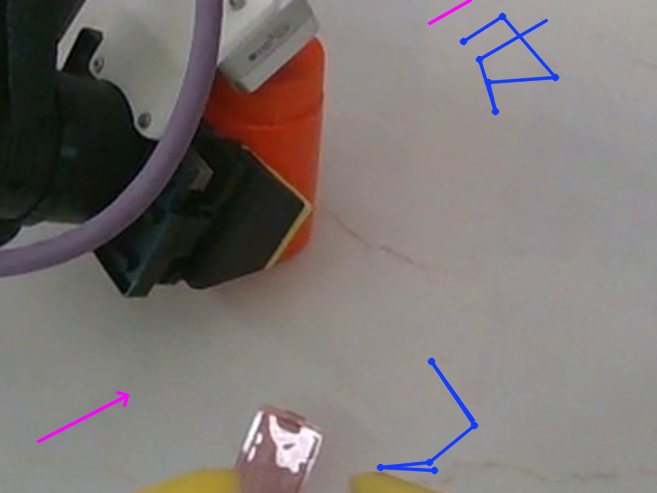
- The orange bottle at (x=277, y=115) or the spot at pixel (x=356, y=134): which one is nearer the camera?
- the orange bottle at (x=277, y=115)
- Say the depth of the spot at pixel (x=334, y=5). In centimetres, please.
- Roughly 54.8 centimeters from the viewpoint.
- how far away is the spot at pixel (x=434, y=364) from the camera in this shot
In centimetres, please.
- I'd say 37.6 centimeters.
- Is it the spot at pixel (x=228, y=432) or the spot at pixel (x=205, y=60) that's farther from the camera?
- The spot at pixel (x=228, y=432) sits farther back.
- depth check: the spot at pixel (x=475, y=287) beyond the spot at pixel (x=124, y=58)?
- Yes
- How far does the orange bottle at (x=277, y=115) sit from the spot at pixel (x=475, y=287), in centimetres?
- My estimate is 13.4 centimeters.
